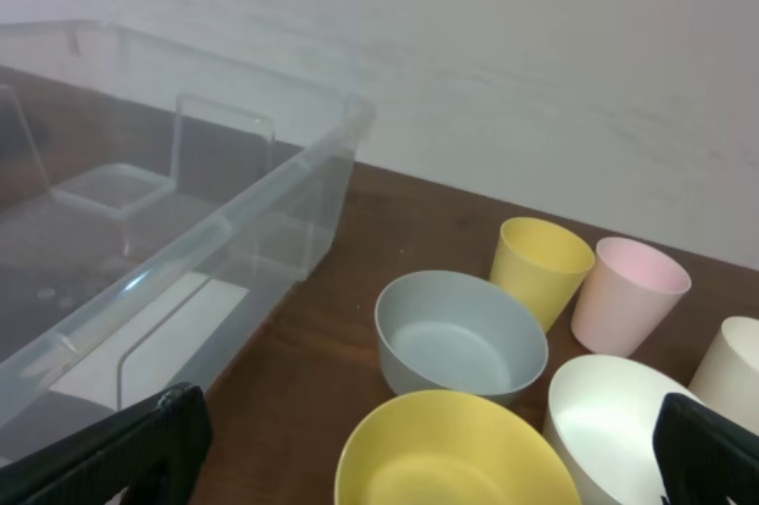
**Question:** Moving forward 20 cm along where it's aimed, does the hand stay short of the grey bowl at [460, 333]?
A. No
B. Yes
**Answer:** B

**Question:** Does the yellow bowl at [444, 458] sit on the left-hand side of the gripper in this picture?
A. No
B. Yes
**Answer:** A

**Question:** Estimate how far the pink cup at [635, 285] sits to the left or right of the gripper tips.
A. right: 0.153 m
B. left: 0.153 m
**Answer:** A

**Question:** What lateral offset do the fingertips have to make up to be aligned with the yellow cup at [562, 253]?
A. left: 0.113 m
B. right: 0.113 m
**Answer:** B

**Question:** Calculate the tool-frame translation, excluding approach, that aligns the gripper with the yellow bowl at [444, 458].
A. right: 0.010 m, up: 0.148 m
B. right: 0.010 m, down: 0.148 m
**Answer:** B

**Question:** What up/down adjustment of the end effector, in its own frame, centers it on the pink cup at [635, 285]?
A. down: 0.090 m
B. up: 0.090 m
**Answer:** A

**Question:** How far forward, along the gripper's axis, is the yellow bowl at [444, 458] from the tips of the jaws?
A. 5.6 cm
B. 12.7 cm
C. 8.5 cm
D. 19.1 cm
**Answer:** B

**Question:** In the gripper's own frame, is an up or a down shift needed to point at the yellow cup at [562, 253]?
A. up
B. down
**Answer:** B

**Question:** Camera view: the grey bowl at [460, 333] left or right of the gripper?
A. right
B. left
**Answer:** A

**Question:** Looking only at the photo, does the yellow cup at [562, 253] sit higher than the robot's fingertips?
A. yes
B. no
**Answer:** A

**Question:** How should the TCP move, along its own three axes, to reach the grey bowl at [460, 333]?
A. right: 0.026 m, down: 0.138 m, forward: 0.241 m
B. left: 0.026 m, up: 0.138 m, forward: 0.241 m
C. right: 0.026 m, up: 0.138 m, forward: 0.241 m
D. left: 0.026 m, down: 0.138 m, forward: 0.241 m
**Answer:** A

